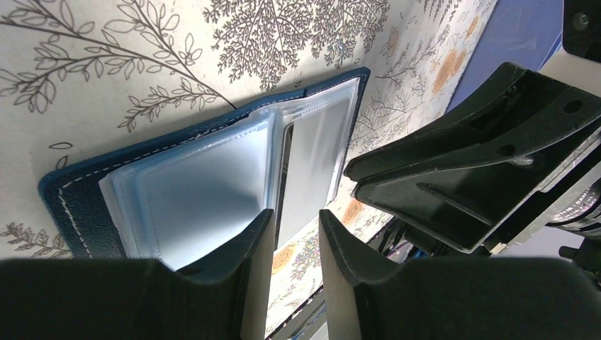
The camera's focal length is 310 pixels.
How much depth separates point (312, 130) from point (371, 215)? Report lengths in metres. 0.21 meters
Where along the depth axis is point (531, 98), counting from the camera? Report lengths in metres. 0.17 meters
At what distance from the camera does point (62, 201) appear? Report lengths in metres. 0.08 meters
Range to point (132, 257)? Report lengths in metres. 0.11 meters
Is it more than 0.4 meters from the camera to point (286, 142)? True or false? false
